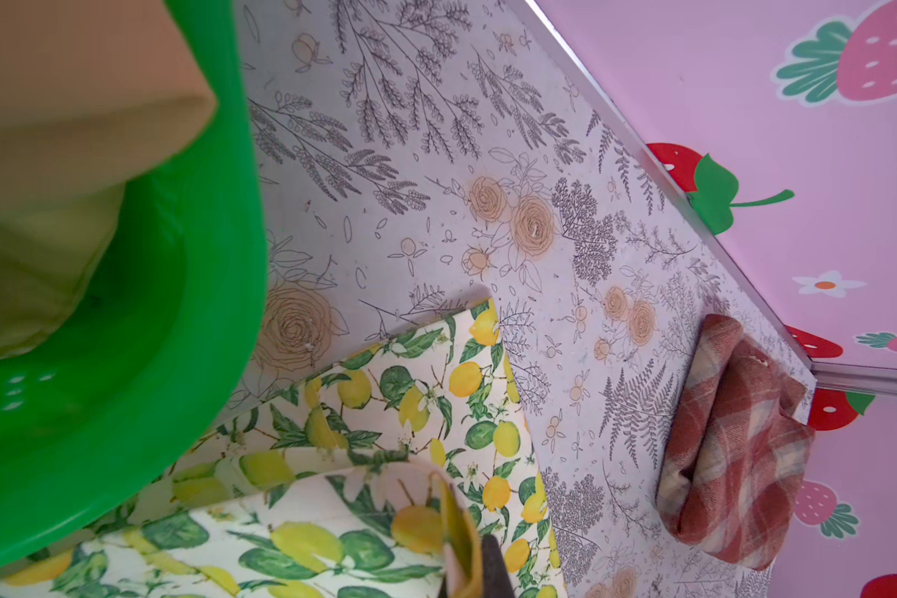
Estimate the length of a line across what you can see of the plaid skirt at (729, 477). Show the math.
Physical span: about 19.7 cm
Opposite edges: (707, 553), (766, 354)
Apparent span = sqrt((766 - 707)^2 + (553 - 354)^2) = 208 px
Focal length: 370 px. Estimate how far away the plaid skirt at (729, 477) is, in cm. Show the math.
Depth = focal length * physical span / apparent span = 370 * 19.7 / 208 = 35.0 cm
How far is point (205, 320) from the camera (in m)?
0.092
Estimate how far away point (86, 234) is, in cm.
12.5
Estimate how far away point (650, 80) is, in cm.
28.6
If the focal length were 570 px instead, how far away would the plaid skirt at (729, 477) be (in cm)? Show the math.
Depth = focal length * physical span / apparent span = 570 * 19.7 / 208 = 54.0 cm
